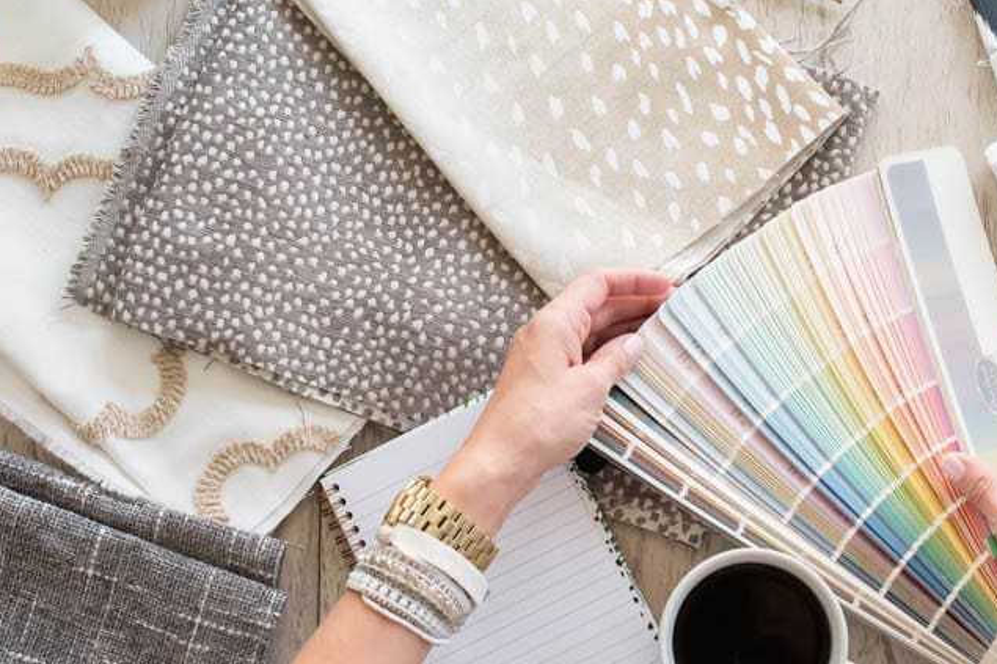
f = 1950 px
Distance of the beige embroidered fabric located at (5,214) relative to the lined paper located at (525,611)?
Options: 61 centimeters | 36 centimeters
36 centimeters
